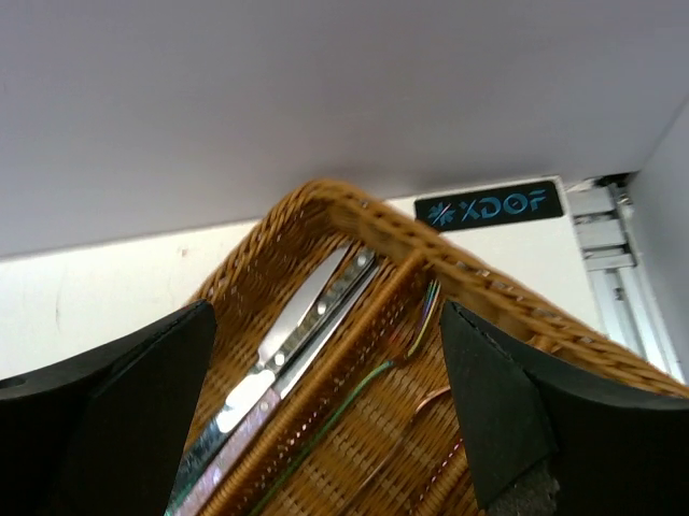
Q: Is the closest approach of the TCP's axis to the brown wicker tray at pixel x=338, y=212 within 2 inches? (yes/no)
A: no
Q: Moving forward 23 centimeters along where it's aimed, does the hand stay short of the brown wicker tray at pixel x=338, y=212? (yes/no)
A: no
